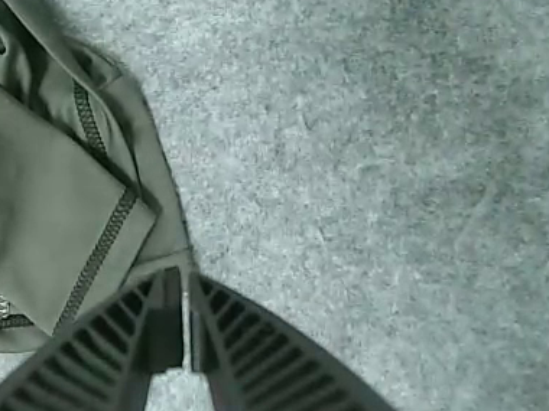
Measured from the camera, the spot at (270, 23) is 27.9cm away.
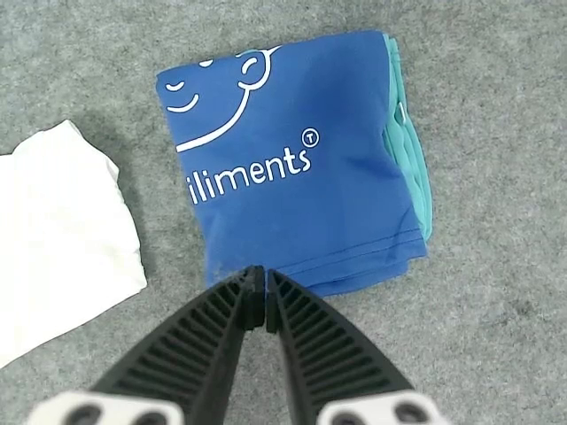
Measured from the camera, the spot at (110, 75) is 29.2cm away.
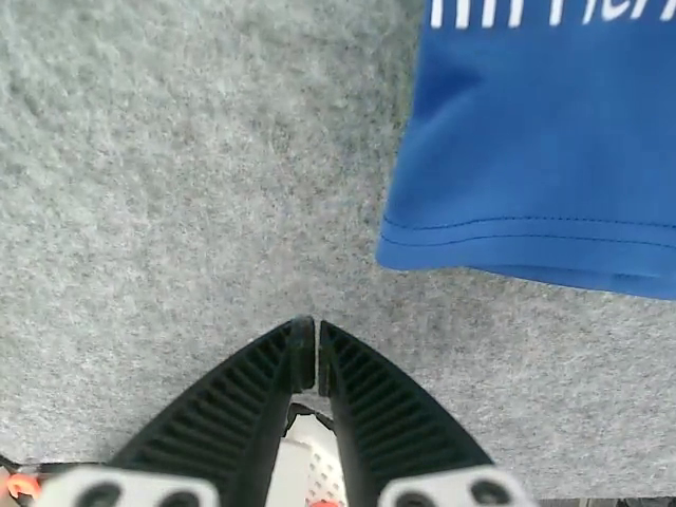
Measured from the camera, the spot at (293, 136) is 17.7cm away.
